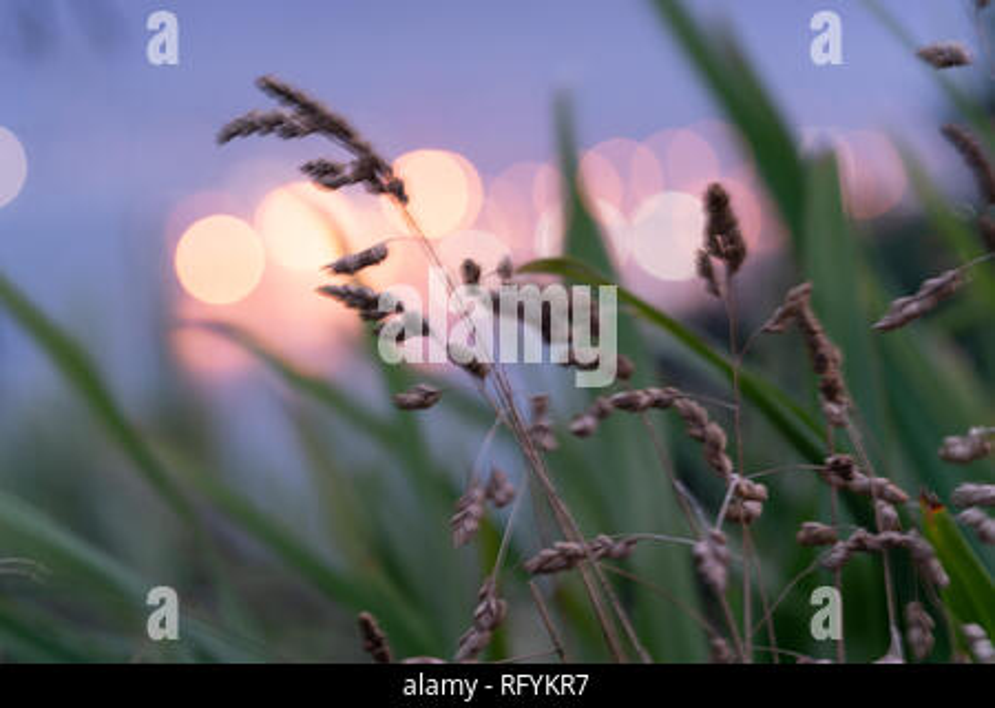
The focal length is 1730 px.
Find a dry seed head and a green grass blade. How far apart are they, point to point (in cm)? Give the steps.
Dry seed head: at (319, 125), depth ≈ 43.2 cm
Green grass blade: at (706, 355), depth ≈ 53.2 cm
Difference across the image ≈ 12.3 cm
Depth difference = 53.2 - 43.2 = 10.0 cm
Straight-line distance = √(difference across the image² + depth difference²) = √(12.3² + 10.0²) = 15.9 cm
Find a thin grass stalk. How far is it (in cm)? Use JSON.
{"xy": [529, 456], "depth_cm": 43.4}
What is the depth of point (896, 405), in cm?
61.3
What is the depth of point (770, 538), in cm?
79.2
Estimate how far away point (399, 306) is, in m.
0.440
